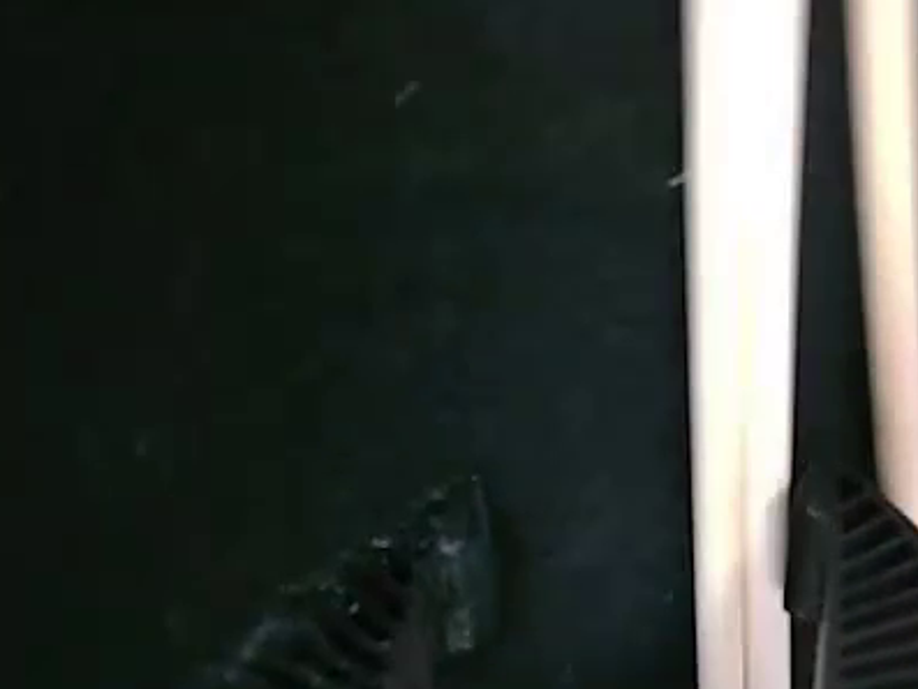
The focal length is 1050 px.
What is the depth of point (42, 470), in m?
0.114
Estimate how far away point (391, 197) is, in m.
0.110
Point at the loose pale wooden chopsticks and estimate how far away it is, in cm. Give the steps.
Position in the image: (748, 294)
Opposite edges: (687, 357), (794, 357)
Size in the image = 794 - 687 = 107 px
Real size ≈ 1.2 cm
Distance from the camera = focal length · real size / size in the image = 1050 · 1.2 / 107 = 11.8 cm
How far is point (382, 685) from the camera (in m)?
0.097
